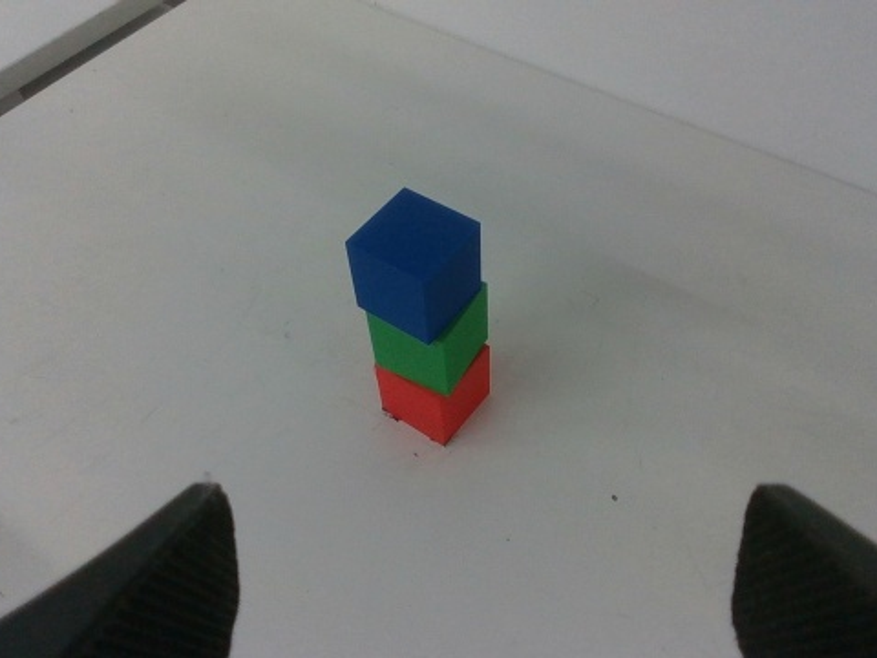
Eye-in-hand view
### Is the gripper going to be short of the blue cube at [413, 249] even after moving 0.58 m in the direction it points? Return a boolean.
false

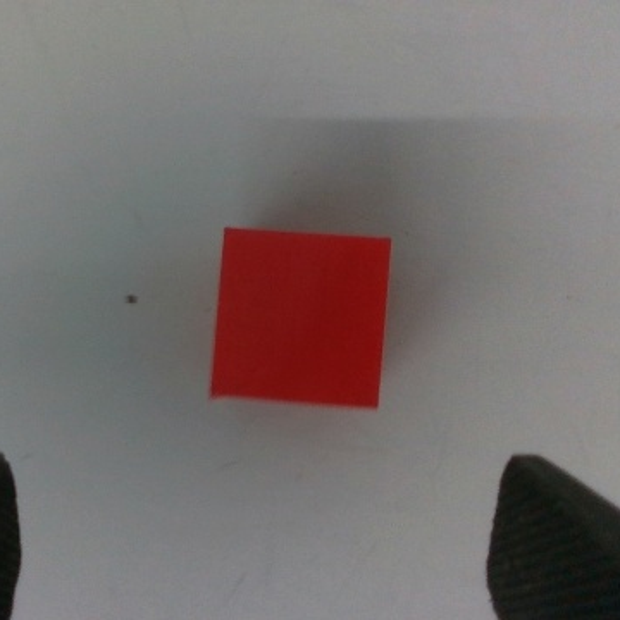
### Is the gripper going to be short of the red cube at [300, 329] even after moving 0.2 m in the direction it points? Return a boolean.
false

